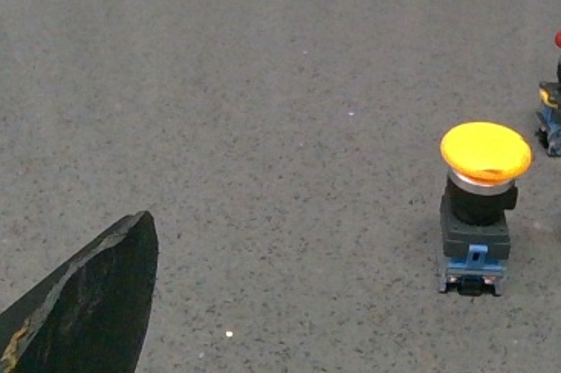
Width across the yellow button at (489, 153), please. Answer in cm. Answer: 3.8 centimetres.
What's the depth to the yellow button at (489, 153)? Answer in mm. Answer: 263 millimetres.
